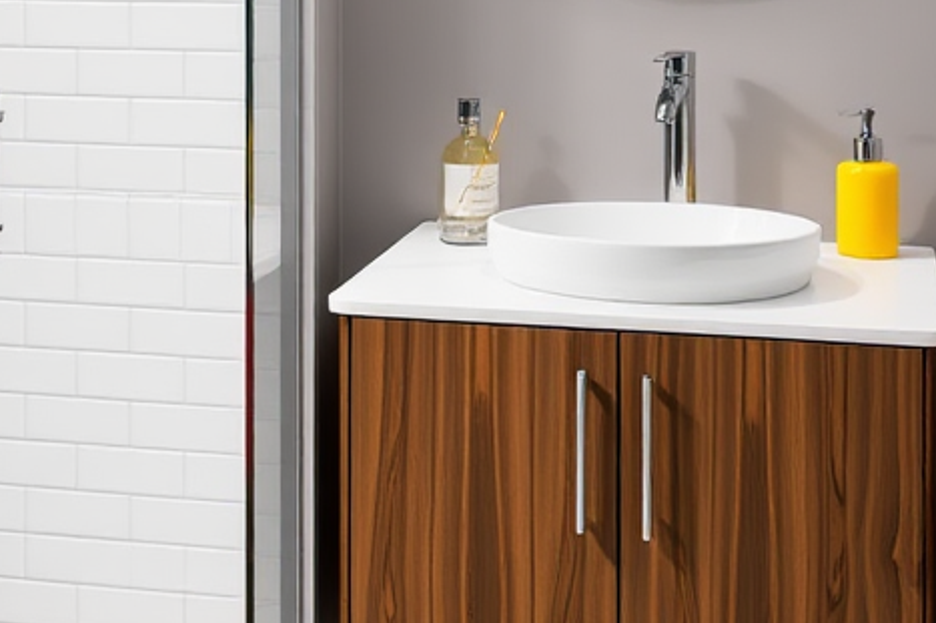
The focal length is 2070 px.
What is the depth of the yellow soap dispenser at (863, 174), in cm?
271.9
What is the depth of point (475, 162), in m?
2.86
